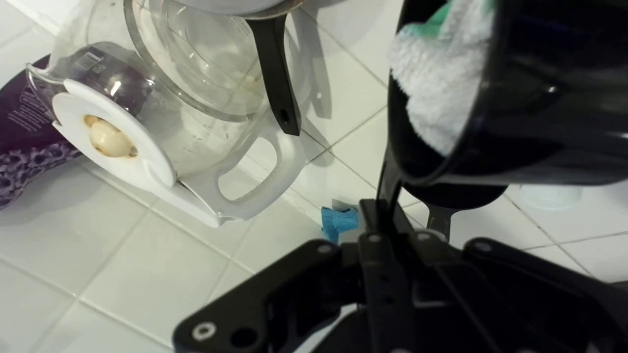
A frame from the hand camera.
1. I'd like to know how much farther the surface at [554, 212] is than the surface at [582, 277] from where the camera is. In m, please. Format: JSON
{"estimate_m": 0.232}
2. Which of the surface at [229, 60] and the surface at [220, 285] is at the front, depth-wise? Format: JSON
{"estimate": "surface at [229, 60]"}
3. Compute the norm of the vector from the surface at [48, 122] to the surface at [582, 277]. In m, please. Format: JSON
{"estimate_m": 0.386}
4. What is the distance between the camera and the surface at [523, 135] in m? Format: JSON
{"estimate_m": 0.086}
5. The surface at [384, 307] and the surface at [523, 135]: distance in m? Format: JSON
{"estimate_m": 0.053}
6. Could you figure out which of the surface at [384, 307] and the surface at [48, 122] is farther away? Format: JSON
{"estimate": "surface at [48, 122]"}
